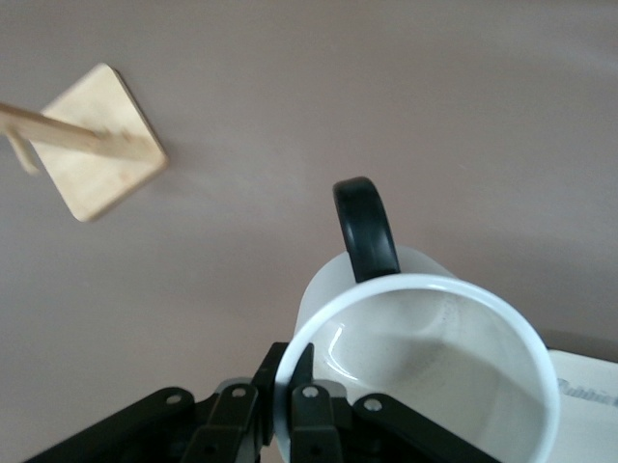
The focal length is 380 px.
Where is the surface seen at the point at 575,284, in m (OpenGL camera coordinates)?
(0.303, -0.056, -0.426)

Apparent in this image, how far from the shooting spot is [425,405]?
0.587 ft

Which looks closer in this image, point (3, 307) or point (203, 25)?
point (203, 25)

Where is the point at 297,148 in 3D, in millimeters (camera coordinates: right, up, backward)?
(-18, 110, -472)

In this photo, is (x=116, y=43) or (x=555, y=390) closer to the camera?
(x=555, y=390)

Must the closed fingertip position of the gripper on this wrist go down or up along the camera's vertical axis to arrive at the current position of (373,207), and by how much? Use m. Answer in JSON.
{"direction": "up", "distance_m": 0.071}

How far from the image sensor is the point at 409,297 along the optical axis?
175mm

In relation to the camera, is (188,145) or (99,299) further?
(99,299)

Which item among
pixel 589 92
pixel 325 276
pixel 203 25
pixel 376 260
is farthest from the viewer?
pixel 203 25

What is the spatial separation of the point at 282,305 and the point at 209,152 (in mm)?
222

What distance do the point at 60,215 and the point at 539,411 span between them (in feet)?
1.99

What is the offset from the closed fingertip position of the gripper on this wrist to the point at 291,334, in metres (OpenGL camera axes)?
(-0.017, -0.066, -0.321)

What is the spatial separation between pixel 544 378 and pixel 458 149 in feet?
1.19

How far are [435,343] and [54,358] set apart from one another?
1.930 ft

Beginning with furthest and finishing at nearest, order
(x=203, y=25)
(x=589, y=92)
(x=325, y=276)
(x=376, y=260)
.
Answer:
1. (x=203, y=25)
2. (x=589, y=92)
3. (x=325, y=276)
4. (x=376, y=260)

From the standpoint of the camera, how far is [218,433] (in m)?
0.09

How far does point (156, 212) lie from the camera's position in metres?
0.51

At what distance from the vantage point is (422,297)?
0.17 meters

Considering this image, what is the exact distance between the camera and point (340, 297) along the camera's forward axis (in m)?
0.12

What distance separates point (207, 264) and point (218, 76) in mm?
247

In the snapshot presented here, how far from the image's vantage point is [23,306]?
0.55m

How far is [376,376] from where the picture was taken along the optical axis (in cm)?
19.0

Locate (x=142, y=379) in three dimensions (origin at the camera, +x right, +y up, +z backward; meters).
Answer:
(-0.240, -0.204, -0.526)

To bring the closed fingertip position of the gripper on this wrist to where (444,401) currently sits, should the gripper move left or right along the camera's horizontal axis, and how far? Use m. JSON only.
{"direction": "right", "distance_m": 0.072}

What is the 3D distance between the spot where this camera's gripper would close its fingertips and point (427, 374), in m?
0.07

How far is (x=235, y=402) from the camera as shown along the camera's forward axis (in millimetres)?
113

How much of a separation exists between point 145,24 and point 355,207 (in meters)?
0.52
